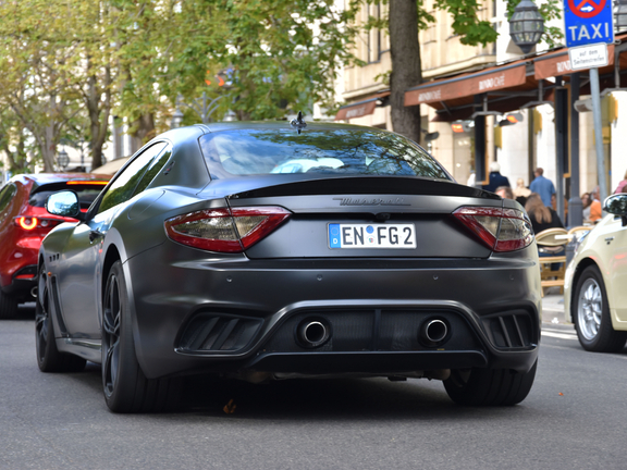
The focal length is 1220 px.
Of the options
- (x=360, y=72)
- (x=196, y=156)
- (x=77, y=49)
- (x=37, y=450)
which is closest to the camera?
(x=37, y=450)

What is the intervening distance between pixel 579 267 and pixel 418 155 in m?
4.39

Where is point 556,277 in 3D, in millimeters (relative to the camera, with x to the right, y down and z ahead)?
(3310, 585, 16563)

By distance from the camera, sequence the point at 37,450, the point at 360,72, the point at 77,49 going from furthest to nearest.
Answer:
the point at 360,72
the point at 77,49
the point at 37,450

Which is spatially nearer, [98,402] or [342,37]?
[98,402]

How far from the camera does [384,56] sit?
40.7m

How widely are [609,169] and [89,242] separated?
2236cm

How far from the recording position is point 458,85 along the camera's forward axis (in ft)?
63.1

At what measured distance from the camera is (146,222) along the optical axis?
561 cm

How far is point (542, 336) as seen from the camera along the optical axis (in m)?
11.3

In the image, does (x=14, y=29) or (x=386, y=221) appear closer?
(x=386, y=221)

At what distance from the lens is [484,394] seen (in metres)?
6.11

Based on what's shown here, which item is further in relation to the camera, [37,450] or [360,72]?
[360,72]

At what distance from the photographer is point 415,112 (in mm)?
20359

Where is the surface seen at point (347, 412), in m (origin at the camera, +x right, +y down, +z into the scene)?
(0.17, 0.87, 5.94)

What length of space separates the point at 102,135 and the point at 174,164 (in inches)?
1436

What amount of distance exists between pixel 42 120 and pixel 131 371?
41799 mm

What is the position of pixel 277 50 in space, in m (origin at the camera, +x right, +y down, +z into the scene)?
(-0.72, -3.66, 24.16)

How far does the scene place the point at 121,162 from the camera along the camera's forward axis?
35875 millimetres

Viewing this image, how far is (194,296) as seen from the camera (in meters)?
5.24

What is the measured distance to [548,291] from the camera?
16391mm

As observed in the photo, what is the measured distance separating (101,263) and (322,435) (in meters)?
1.64

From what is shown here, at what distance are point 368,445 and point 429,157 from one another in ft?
6.43
